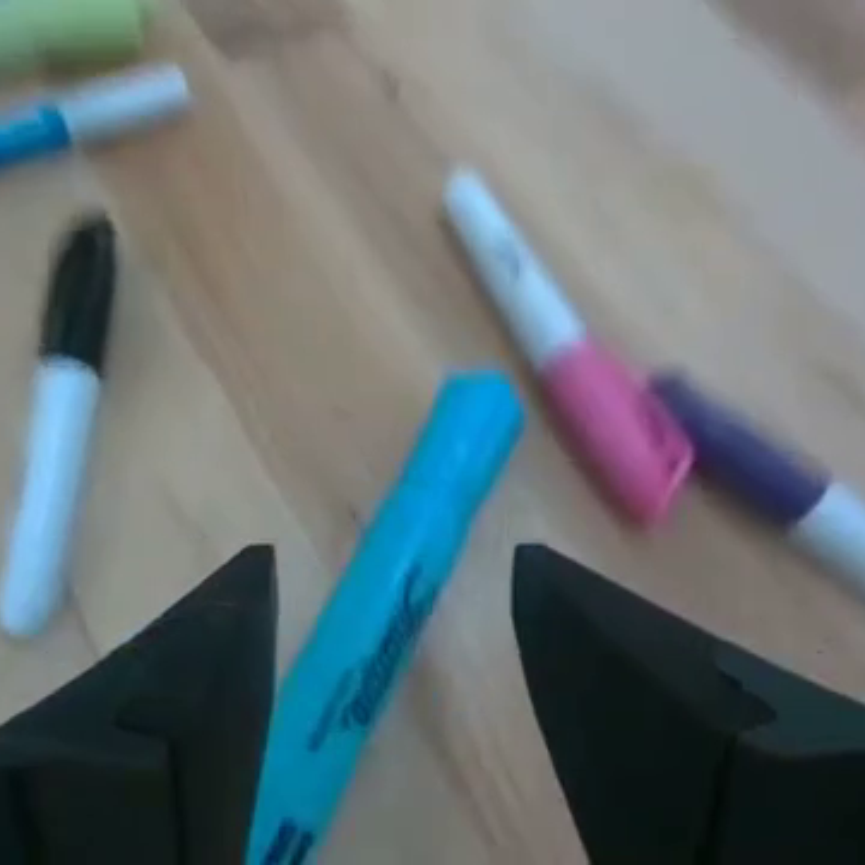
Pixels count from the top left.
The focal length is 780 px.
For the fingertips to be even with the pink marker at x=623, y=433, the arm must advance 45mm.
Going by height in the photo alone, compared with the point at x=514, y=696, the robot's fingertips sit higher.
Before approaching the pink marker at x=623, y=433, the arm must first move 48mm right and 3mm up.
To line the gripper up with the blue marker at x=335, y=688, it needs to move 8mm left.
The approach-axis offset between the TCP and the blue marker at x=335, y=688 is 7mm.
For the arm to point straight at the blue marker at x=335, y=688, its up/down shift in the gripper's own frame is 26mm down.
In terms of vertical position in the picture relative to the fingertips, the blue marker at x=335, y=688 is further down.
